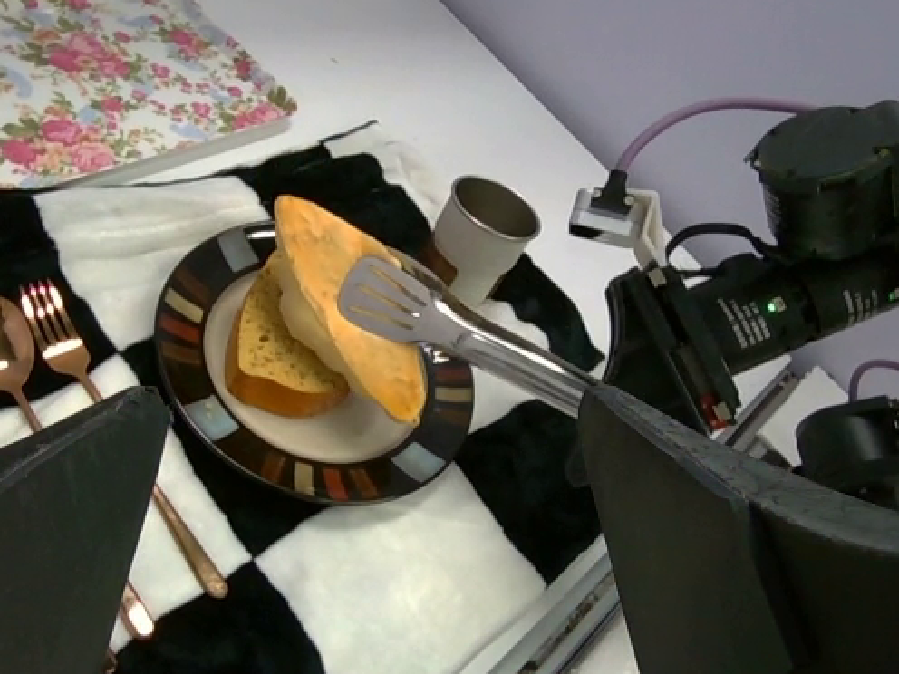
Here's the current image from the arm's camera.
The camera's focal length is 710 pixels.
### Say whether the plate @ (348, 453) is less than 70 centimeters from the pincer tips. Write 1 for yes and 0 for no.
1

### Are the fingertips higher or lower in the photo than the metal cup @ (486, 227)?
lower

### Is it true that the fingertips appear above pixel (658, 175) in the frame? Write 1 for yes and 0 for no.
0

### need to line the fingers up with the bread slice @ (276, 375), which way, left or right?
left

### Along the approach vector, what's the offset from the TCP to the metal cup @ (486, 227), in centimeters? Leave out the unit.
30.5

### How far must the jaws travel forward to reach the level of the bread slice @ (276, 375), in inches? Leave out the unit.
6.6

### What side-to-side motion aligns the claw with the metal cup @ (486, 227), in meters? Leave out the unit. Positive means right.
0.074

